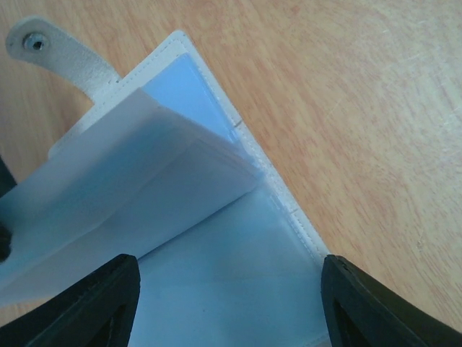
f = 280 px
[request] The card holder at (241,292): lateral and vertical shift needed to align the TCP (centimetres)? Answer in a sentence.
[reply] Move 0cm right and 2cm down.
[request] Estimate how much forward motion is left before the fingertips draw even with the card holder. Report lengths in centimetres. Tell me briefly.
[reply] Estimated 1cm.
